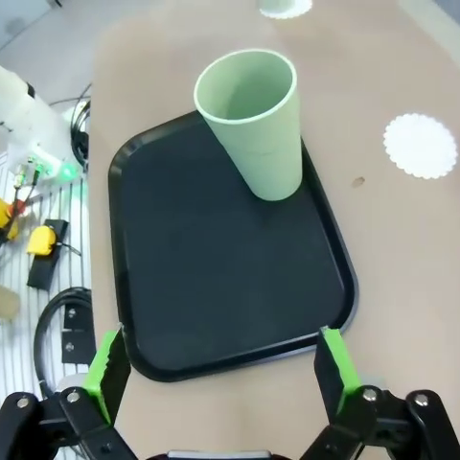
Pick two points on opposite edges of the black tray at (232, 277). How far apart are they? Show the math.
True size ≈ 26.3 cm
Edge pixels: (114, 264), (330, 210)
Apparent size = √((330 - 114)² + (264 - 210)²) = 223 px
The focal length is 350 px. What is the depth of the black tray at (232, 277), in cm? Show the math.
Distance = focal length × true size / apparent size = 350 × 26.3 / 223 = 41.3 cm
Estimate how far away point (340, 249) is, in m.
0.340
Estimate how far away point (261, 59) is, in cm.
27.5
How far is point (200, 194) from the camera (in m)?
0.429
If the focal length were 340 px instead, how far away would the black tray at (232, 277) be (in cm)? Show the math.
Distance = focal length × true size / apparent size = 340 × 26.3 / 223 = 40.1 cm
